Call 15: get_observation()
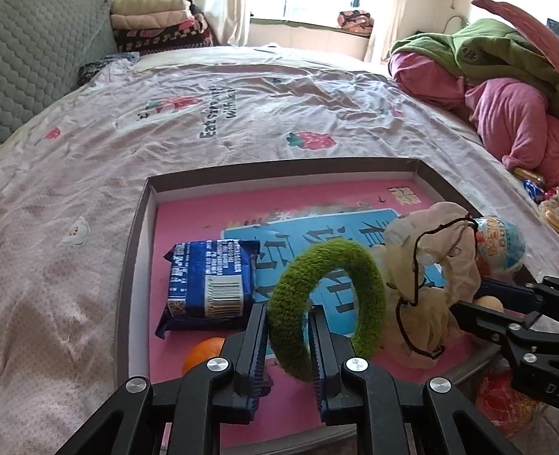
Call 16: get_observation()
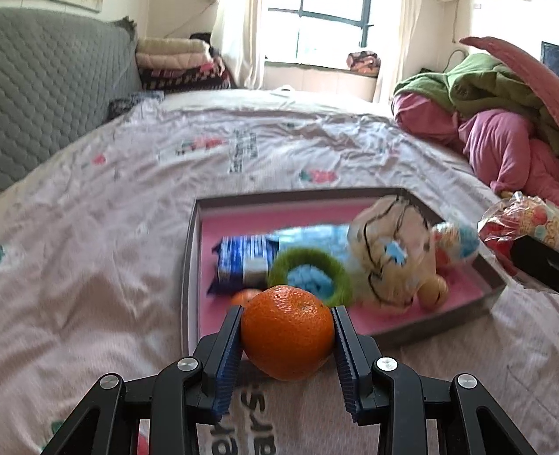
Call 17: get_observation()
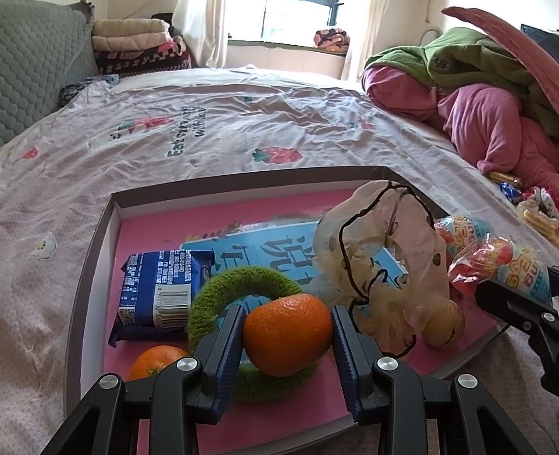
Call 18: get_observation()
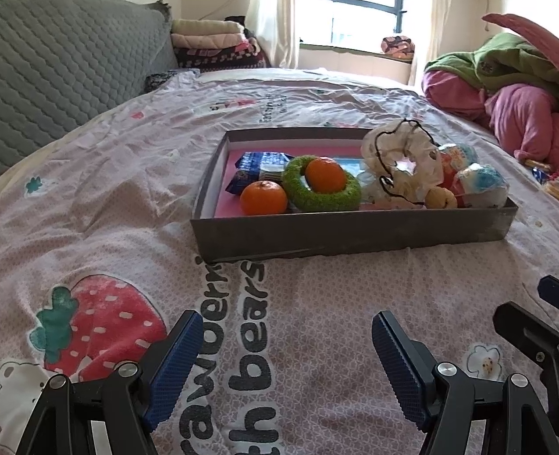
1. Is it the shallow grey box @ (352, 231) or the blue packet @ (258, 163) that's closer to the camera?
The shallow grey box.
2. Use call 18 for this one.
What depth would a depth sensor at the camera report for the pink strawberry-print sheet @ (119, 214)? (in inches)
About 9.9 in.
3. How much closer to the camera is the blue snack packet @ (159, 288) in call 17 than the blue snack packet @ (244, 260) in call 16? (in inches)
3.7 in.
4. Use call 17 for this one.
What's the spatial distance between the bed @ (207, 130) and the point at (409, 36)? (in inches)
About 132.9 in.
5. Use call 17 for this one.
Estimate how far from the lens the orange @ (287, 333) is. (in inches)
About 3.8 in.
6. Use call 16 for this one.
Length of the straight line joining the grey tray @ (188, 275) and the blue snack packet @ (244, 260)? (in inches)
About 2.0 in.
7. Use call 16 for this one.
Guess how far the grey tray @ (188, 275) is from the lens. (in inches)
About 8.8 in.
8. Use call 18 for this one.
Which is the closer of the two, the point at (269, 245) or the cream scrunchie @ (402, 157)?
The point at (269, 245).
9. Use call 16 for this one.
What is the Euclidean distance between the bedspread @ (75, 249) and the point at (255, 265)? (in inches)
About 8.7 in.
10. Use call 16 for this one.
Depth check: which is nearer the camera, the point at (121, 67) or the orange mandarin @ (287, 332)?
The orange mandarin @ (287, 332).
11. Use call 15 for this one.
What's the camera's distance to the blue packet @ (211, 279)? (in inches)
About 6.0 in.
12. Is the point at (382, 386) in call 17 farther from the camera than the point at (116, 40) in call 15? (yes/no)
No.
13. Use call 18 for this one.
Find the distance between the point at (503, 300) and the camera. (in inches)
About 5.7 in.
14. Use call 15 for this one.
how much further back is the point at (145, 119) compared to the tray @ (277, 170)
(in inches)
About 4.6 in.
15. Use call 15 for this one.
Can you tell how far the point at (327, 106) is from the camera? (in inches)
About 19.2 in.
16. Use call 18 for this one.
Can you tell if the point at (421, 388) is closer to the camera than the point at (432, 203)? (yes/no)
Yes.
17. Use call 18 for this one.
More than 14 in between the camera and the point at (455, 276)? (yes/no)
No.
